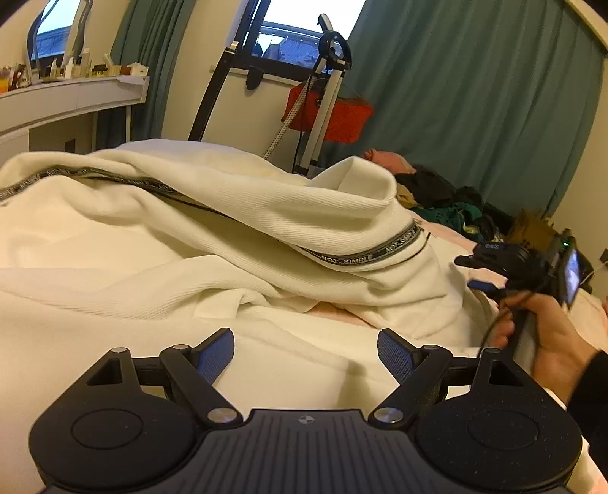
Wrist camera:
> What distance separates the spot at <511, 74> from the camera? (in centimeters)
102.2 centimeters
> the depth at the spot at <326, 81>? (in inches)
35.0 inches
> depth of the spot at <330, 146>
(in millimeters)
1407 millimeters
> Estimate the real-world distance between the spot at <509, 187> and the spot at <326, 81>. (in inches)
52.8 inches
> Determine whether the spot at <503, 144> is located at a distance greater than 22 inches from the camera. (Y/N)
Y
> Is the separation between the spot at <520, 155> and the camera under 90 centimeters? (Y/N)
N
